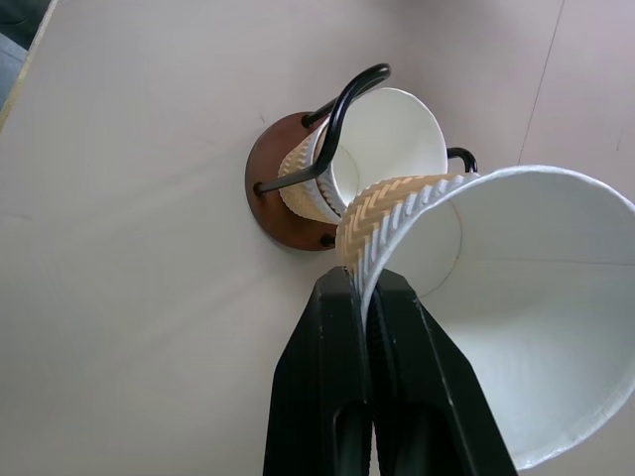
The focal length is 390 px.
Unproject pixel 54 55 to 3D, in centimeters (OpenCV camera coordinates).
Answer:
(-15.4, -10.9, 23.0)

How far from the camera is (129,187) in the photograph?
25.0 cm

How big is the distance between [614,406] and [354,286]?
0.234ft

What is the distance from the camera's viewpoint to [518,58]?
41.2 cm

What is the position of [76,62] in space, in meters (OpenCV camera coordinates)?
(-0.143, -0.107, 0.235)

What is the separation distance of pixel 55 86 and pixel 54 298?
0.418 feet

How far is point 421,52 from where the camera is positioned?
35.1 cm

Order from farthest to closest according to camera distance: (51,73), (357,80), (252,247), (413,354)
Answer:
(252,247) → (51,73) → (357,80) → (413,354)

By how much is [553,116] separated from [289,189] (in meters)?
0.361

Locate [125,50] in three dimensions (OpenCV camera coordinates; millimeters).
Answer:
(-119, -119, 246)

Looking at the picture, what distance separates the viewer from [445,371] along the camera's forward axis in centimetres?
6.2

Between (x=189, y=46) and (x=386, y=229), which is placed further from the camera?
(x=189, y=46)

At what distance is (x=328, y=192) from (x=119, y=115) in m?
0.149

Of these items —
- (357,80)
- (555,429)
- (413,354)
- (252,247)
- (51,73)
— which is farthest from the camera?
(252,247)

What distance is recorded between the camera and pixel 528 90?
1.378 ft

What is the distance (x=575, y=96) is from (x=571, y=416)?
48.3 centimetres

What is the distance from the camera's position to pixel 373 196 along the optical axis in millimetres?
105

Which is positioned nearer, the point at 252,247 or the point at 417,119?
the point at 417,119

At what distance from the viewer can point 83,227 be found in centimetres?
23.9

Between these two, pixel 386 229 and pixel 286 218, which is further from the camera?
pixel 286 218

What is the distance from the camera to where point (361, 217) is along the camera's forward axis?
0.097m

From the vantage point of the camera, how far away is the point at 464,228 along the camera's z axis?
135 mm

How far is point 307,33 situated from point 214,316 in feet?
0.739
